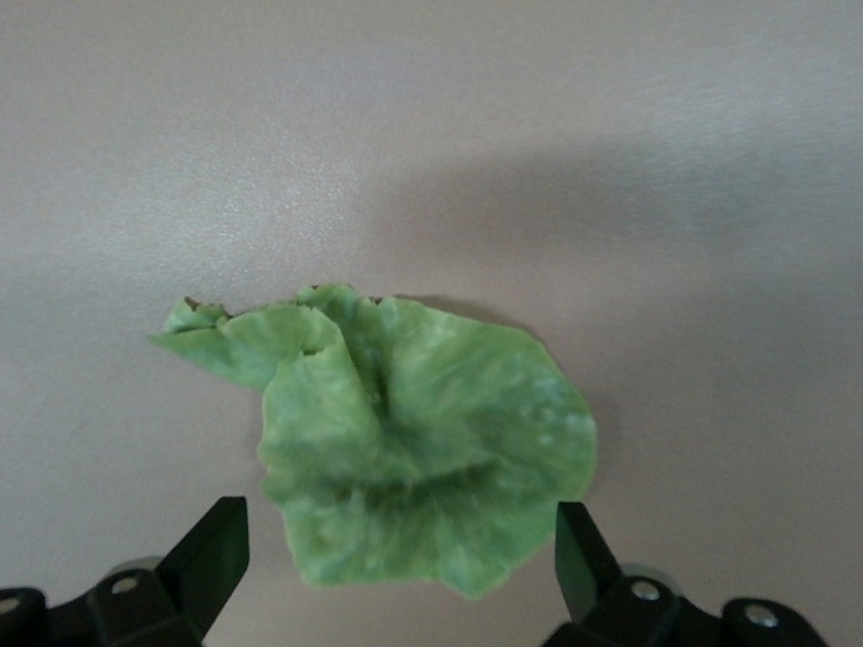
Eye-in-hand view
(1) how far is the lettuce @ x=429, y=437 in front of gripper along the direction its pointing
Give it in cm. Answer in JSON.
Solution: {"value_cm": 1.4}
